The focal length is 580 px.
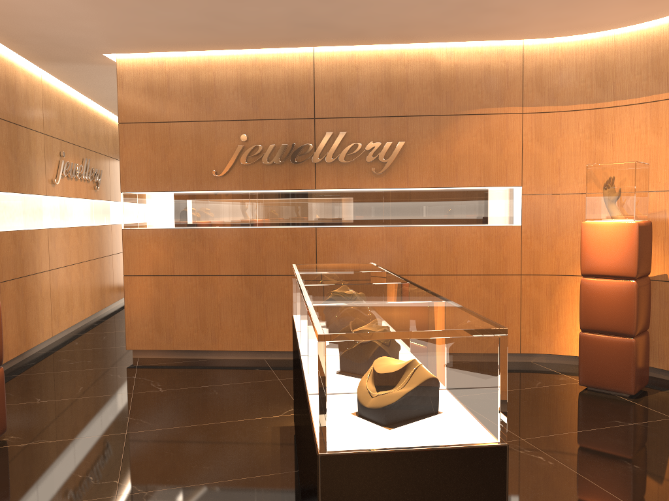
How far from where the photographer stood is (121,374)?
19.2 feet

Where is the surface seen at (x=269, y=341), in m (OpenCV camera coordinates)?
(-0.71, 0.99, 6.30)

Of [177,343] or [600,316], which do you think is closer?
[600,316]

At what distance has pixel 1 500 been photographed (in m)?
3.26

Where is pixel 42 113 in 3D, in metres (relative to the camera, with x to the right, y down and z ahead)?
(-3.52, -1.65, 7.00)

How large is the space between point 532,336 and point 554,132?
212cm

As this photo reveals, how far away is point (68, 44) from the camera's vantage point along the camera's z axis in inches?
228

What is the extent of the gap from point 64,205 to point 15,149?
153cm

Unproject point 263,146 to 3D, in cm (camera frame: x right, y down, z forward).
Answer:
(-76, -111, 617)

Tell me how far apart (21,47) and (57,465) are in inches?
169

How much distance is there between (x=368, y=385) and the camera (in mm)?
1787

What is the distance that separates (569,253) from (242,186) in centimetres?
347

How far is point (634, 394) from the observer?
16.0 ft

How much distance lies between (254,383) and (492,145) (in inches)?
133

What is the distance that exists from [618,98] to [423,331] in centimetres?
484

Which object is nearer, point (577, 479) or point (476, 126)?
point (577, 479)

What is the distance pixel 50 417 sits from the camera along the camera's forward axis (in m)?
4.60

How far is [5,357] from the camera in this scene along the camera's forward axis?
233 inches

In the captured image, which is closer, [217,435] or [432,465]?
[432,465]

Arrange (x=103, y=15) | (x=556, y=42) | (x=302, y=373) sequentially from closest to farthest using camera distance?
(x=302, y=373), (x=103, y=15), (x=556, y=42)

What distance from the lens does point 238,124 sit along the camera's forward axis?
6179mm

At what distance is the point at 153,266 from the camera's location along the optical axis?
636 cm

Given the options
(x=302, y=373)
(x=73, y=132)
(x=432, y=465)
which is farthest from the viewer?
(x=73, y=132)
